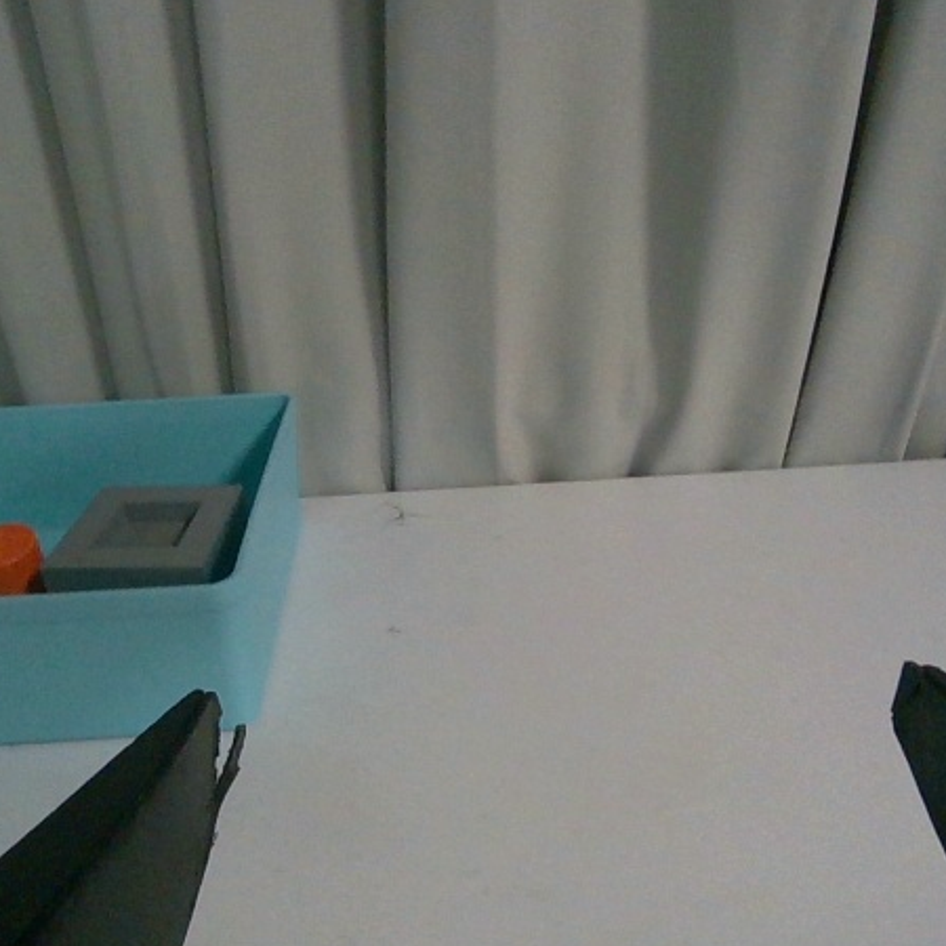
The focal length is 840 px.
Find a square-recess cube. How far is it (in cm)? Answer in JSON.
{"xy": [141, 537], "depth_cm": 48.4}
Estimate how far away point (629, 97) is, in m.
0.534
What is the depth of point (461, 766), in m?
0.433
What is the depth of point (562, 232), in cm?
57.6
